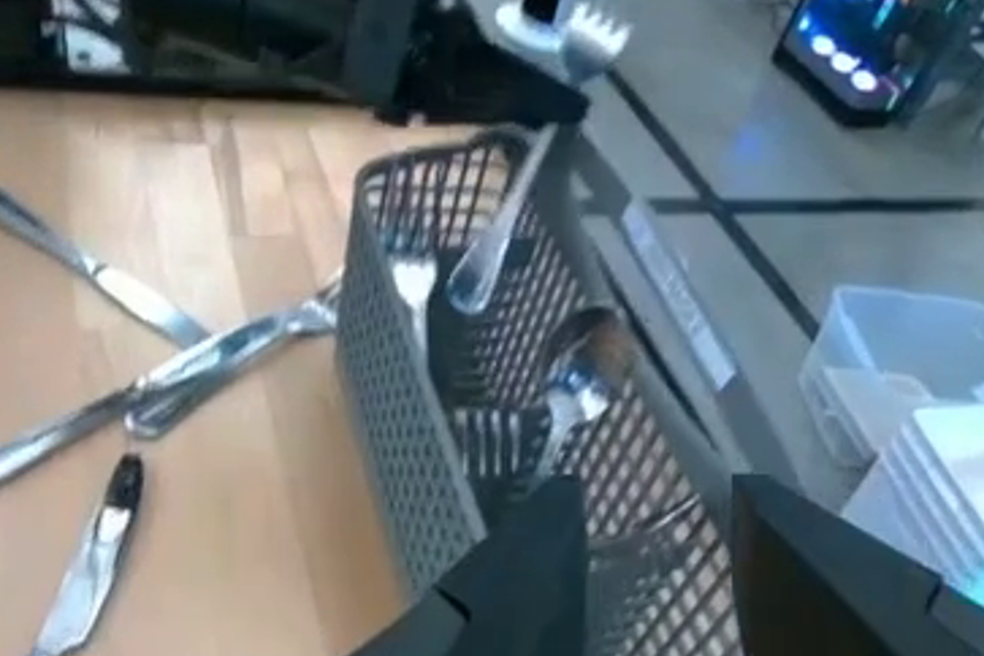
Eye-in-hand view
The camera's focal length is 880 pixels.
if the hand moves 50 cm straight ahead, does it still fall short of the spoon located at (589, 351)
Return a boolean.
False
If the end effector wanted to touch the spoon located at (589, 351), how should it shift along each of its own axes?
Left: 0.6 cm, then down: 6.9 cm, then forward: 26.5 cm
